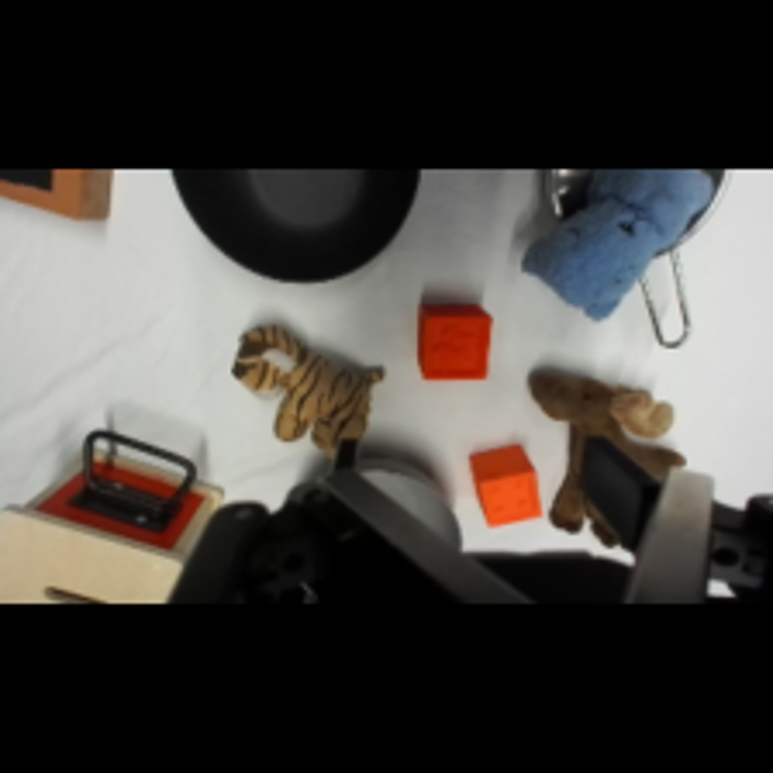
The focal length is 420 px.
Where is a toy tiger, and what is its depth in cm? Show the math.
Pixel: (312, 384)
Endpoints: (235, 363), (368, 419)
Size in the image = √((368 - 235)² + (419 - 363)²) = 144 px
Physical size ≈ 12.8 cm
Distance = focal length · physical size / size in the image = 420 · 12.8 / 144 = 37.3 cm
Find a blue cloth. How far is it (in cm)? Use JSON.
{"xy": [615, 232], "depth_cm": 28.5}
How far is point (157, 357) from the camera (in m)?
0.407
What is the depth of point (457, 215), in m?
0.364
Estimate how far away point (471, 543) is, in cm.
50.1
